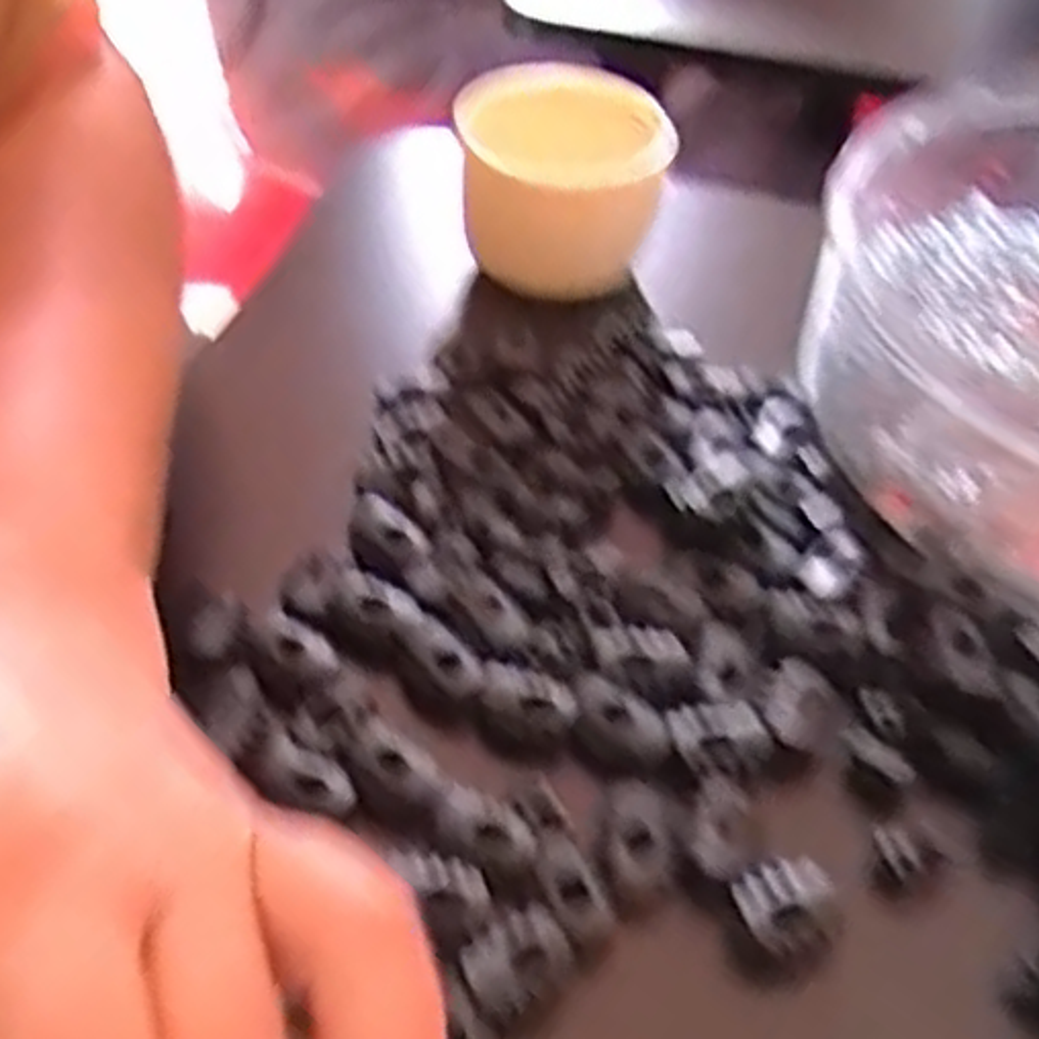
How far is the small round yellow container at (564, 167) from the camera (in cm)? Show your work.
Opposite edges: (564, 63), (564, 301)
Actual size ≈ 7.5 cm
Apparent size = 301 - 63 = 238 px
Focal length ≈ 1260 px
Distance = focal length × actual size / apparent size = 1260 × 7.5 / 238 = 39.7 cm
